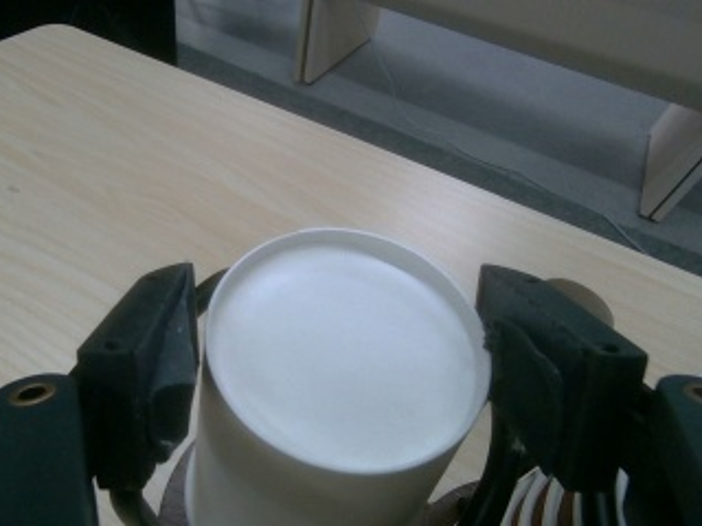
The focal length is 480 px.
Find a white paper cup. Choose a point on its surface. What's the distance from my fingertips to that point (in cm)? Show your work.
Where the fingertips would meet: at (328, 299), depth ≈ 11.2 cm
White paper cup: at (345, 371), depth ≈ 8.3 cm
Forward = object depth − fingertip depth = 8.3 − 11.2 = -2.9 cm
Right of the fingertips ≈ 0.1 cm
Down from the fingertips ≈ 1.0 cm
Distance = √(forward² + right² + down²) = √((-2.9)² + 0.1² + 1.0²) = 3.1 cm
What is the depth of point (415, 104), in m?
1.71
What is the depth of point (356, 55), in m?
1.90
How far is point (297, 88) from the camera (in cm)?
169.6
